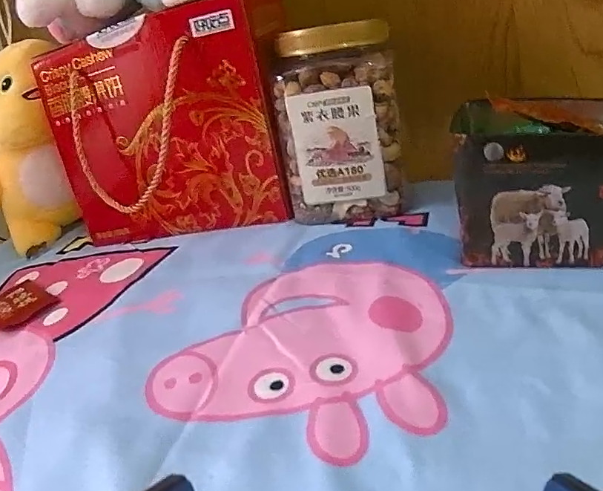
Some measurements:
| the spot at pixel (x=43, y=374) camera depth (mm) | 318 |
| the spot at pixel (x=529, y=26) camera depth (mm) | 453 |
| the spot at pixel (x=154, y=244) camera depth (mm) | 473 |
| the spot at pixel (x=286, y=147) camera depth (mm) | 423 |
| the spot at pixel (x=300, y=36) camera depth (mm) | 389 |
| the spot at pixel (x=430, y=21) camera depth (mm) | 477 |
